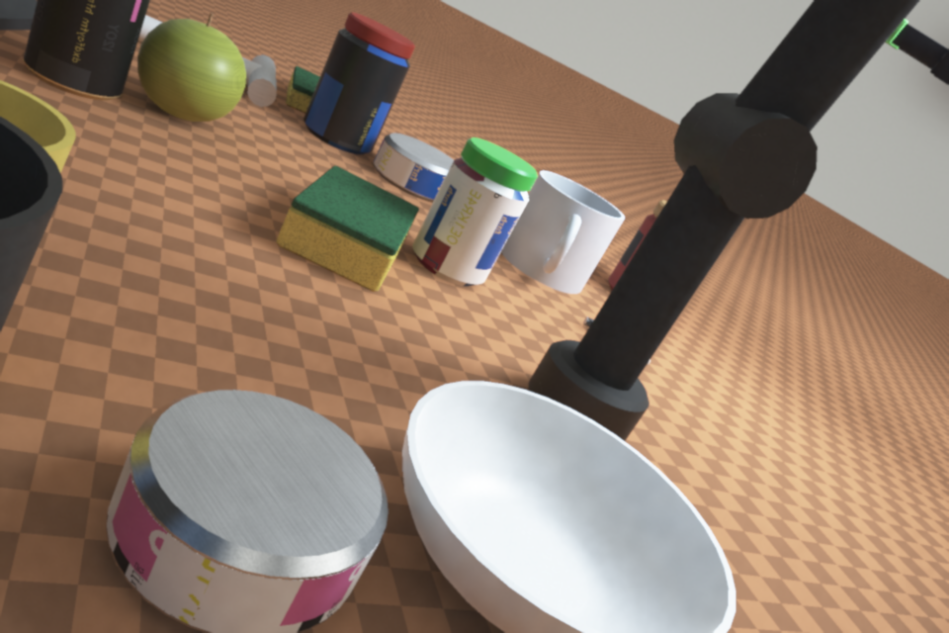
I want to know how far the mug located at (552,225) is from the camera.
Answer:
The camera is separated from the mug located at (552,225) by 65.1 cm.
How far back from the lens is the jar located at (358,85)?
Answer:
The estimated depth of the jar located at (358,85) from the camera is 70.1 cm.
Distance of the can located at (412,165) relative to the jar located at (358,85)?
Answer:
The real-world distance between the jar located at (358,85) and the can located at (412,165) is approximately 9.1 cm.
From the camera's point of view, is the sponge located at (348,226) more than 30 cm away?
Answer:
yes
